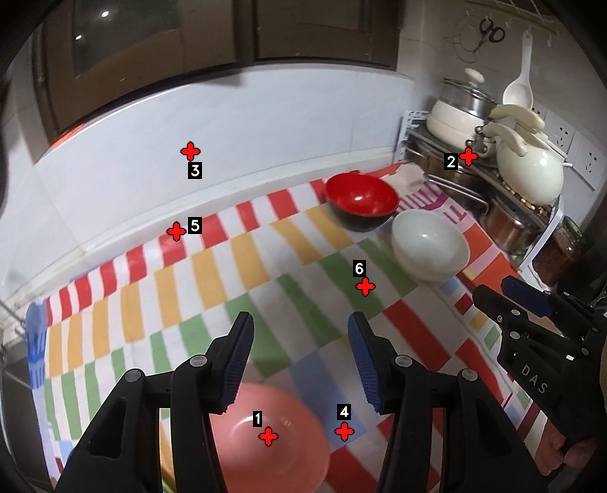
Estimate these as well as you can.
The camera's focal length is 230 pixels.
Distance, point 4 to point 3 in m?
0.428
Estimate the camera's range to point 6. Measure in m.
0.312
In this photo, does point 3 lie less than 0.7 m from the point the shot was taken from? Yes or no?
Yes
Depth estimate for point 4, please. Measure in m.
0.190
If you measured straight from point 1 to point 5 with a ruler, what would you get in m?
0.334
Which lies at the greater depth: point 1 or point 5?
point 5
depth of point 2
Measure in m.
0.341
